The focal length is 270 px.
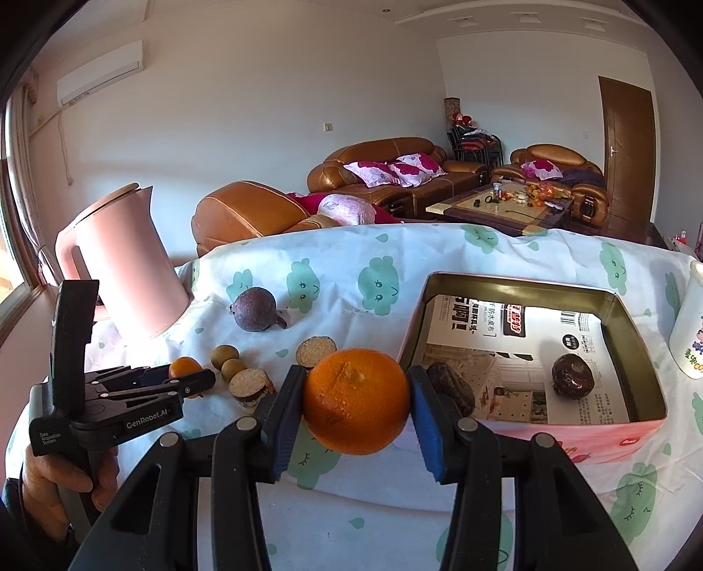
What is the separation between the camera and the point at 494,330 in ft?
0.736

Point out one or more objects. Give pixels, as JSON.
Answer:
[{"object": "open tin box", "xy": [633, 347]}, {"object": "white printed cup", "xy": [692, 325]}]

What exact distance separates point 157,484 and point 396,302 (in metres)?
0.261

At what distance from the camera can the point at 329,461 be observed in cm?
15.5

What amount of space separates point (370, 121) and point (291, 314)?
3.208 m

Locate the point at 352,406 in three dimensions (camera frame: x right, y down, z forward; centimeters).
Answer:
(-0.1, 3.7, 9.1)

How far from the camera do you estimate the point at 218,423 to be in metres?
0.188

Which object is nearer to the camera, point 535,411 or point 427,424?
point 427,424

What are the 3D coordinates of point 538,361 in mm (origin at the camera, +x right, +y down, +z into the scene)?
(155, 50, 186)

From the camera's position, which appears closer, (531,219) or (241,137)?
(531,219)

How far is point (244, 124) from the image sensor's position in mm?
1830

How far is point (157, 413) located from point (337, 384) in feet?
0.411

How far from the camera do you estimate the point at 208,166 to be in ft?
5.844

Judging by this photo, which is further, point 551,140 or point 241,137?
point 551,140

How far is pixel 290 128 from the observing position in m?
2.132

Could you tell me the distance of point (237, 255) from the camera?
0.350 meters

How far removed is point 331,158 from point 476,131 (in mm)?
2312

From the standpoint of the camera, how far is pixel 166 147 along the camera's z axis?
1466 mm
